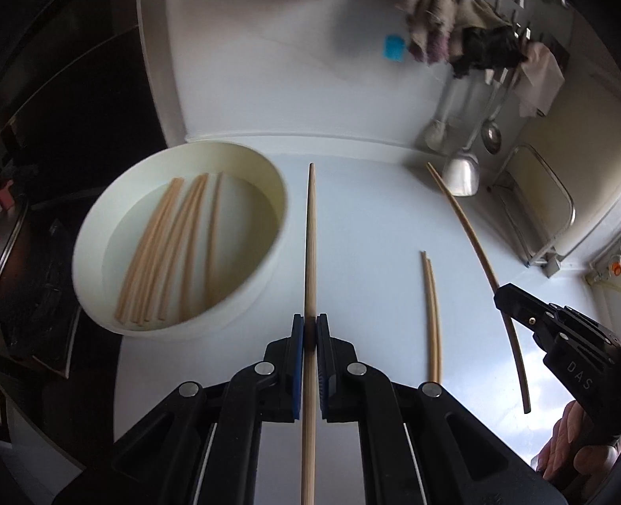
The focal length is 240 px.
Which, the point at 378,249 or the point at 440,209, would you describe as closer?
the point at 378,249

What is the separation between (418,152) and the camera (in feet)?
1.38

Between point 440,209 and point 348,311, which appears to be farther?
point 440,209

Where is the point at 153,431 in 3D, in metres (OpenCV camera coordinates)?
(-0.043, 0.048, 0.042)

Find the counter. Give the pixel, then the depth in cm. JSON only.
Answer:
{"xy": [369, 218], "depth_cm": 35.4}

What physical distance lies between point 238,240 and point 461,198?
42.0 centimetres

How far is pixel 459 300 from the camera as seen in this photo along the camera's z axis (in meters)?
0.29

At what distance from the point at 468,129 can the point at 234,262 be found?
1.599ft

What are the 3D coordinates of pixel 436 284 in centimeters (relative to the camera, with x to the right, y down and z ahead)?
(17.2, 4.3, 29.8)

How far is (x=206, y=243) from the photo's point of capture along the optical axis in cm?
27.6

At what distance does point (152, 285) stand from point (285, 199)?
0.18 metres

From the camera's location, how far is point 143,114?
26.0 centimetres

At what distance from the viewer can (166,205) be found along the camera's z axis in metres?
0.30

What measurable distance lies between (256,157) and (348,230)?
6.35 inches

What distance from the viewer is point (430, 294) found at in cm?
28.5

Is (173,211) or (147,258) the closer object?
(147,258)

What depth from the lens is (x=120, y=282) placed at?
0.767ft

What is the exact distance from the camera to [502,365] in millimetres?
231

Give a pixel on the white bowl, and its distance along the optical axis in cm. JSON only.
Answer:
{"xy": [179, 241], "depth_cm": 27.0}
